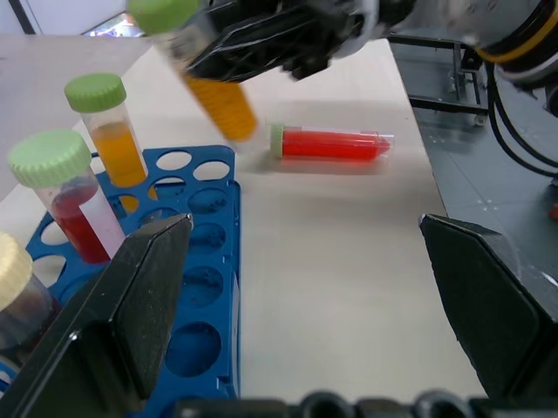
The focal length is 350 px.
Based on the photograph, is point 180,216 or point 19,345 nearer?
point 180,216

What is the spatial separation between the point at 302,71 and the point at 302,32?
43mm

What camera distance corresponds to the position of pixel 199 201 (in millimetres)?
249

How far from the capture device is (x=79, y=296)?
0.201ft

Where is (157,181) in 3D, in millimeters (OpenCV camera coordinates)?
(-92, -21, 261)

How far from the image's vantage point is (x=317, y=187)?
31.3 cm

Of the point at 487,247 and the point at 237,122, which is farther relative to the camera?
the point at 237,122

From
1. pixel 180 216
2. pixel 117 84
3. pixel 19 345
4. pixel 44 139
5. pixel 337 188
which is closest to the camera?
pixel 180 216

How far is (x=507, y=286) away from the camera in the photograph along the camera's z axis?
0.065 metres

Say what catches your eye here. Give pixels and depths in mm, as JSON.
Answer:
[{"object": "rack", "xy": [207, 288], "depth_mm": 199}, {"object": "red tube", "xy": [330, 144], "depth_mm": 325}]

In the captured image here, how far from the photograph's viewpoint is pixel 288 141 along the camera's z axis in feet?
1.090

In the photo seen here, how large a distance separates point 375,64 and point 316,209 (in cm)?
32.8

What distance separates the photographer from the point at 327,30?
18.3 centimetres

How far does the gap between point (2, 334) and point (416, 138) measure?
14.47 inches

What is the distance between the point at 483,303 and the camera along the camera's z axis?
2.84 inches

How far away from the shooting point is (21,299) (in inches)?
4.90

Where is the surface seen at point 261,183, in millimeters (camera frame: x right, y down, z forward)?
(-15, -24, 318)

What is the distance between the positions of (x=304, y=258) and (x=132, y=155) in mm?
145
